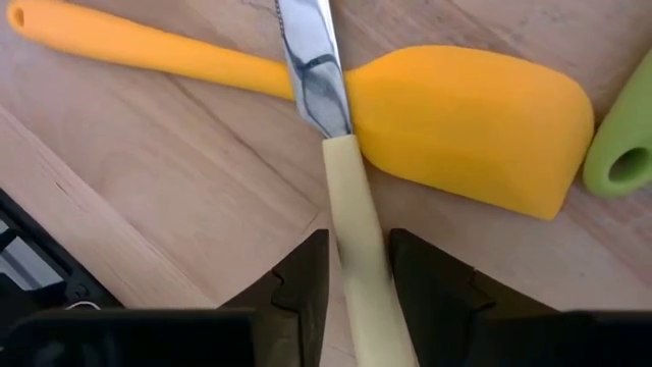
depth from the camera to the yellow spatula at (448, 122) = 3.4in
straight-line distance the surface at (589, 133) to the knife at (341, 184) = 2.6in
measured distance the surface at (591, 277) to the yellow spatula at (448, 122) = 2.4in
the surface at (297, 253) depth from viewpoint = 3.3in
